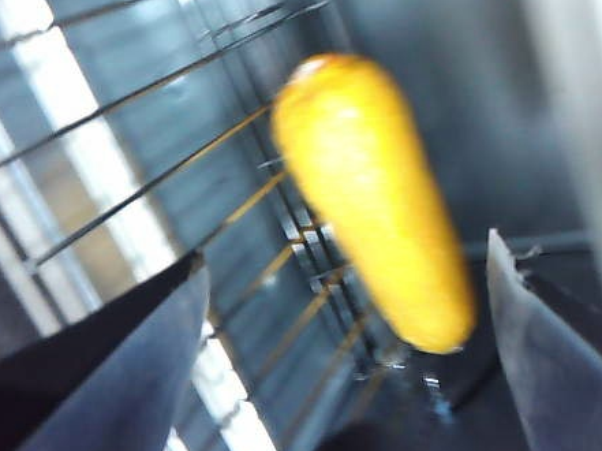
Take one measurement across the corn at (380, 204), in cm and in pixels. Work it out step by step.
True size ≈ 4.4 cm
Opposite edges: (328, 227), (436, 181)
Size in the image = √((436 - 328)² + (227 - 181)²) = 117 px
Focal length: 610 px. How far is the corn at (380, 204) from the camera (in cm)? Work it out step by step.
Depth = focal length × true size / size in the image = 610 × 4.4 / 117 = 22.9 cm
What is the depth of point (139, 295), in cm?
8.5
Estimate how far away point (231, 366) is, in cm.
8.3
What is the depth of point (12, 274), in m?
0.21
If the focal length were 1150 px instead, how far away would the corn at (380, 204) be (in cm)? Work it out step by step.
Depth = focal length × true size / size in the image = 1150 × 4.4 / 117 = 43.2 cm
